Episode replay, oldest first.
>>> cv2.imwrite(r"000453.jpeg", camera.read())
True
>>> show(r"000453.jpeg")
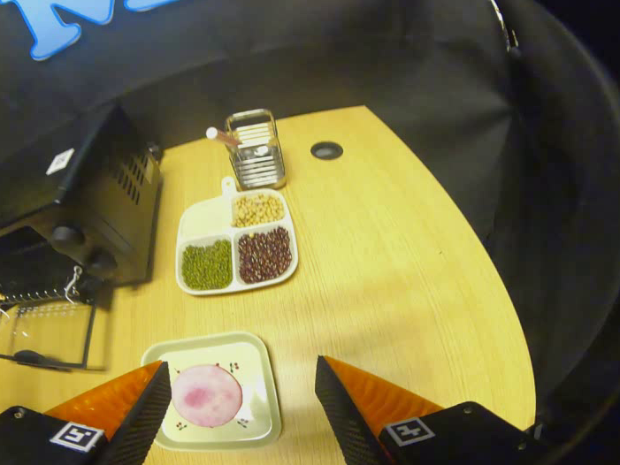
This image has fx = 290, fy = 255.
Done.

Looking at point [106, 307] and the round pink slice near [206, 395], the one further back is point [106, 307].
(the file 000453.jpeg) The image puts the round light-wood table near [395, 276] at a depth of 12.6 inches.
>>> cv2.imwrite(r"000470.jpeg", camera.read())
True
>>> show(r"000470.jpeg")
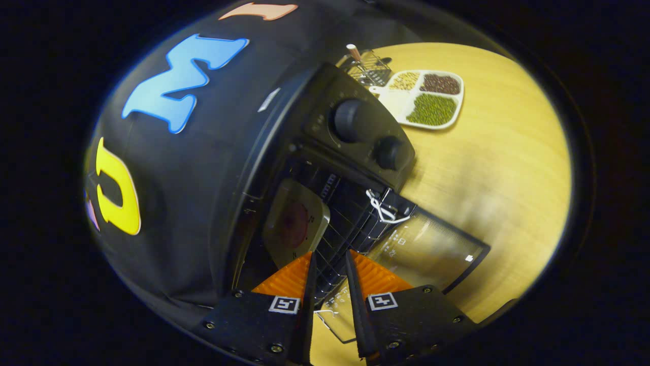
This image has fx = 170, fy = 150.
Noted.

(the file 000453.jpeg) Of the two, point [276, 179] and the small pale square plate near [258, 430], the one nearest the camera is the small pale square plate near [258, 430].
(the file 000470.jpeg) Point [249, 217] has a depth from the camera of 4.1 inches.
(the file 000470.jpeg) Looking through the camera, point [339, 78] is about 3.5 inches away.
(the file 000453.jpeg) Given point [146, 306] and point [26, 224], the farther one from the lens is point [146, 306].
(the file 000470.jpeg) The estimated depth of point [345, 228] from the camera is 7.3 inches.
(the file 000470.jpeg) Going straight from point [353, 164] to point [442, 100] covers 7.9 inches.
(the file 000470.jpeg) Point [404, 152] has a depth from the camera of 5.7 inches.
